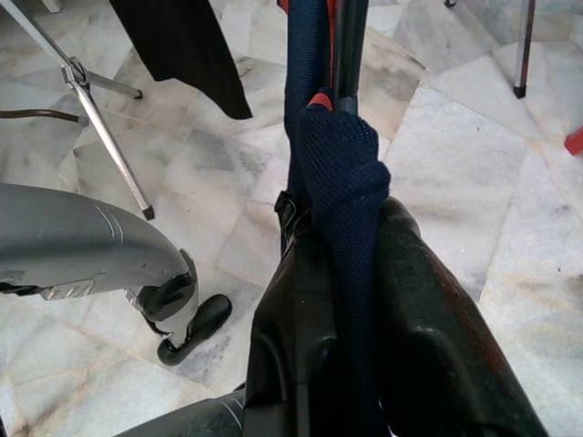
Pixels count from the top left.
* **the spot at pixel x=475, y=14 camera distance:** 109.2 centimeters
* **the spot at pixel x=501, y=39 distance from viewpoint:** 104.7 centimeters
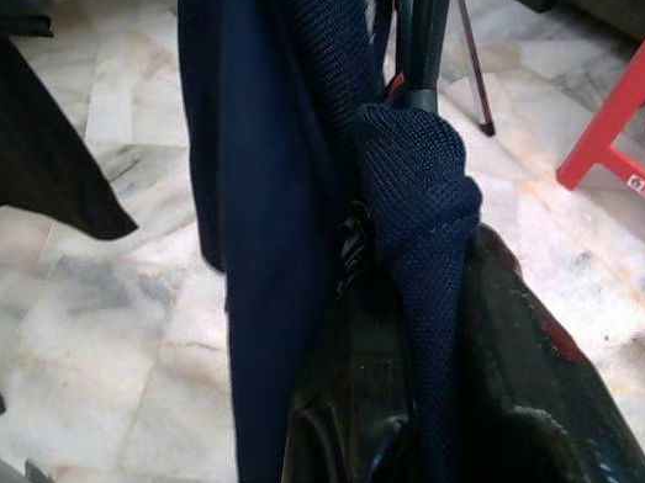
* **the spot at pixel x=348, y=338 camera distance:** 6.1 centimeters
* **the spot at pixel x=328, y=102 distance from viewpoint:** 8.5 centimeters
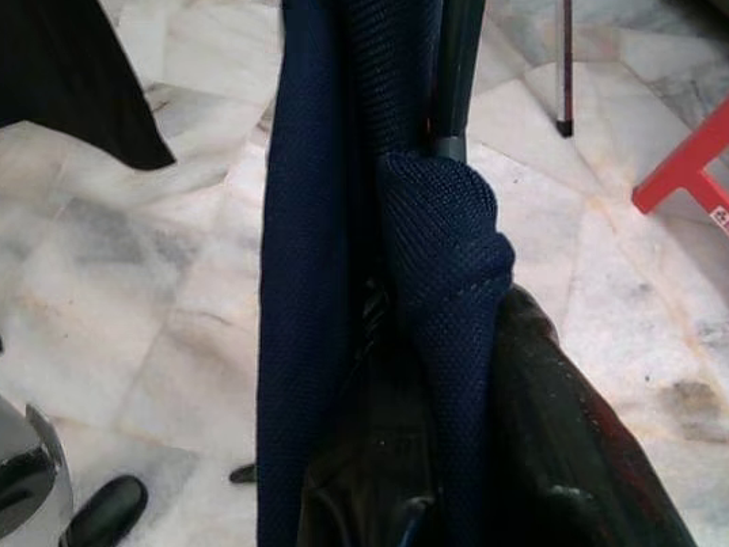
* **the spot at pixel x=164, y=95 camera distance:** 103.4 centimeters
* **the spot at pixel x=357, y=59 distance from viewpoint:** 8.2 centimeters
